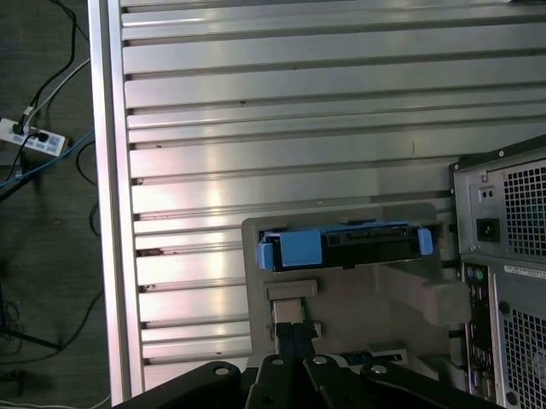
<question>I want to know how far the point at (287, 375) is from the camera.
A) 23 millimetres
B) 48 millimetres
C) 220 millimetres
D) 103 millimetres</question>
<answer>D</answer>
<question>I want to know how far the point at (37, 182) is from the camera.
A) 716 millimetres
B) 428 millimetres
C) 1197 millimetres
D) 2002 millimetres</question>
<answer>C</answer>
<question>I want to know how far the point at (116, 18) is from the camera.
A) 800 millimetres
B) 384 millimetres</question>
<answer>B</answer>
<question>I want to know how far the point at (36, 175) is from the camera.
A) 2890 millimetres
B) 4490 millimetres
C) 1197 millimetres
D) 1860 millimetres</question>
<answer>C</answer>
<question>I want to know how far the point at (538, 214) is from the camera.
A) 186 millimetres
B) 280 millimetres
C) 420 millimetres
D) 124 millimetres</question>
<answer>B</answer>
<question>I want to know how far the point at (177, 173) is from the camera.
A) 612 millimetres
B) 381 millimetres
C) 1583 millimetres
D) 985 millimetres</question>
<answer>B</answer>
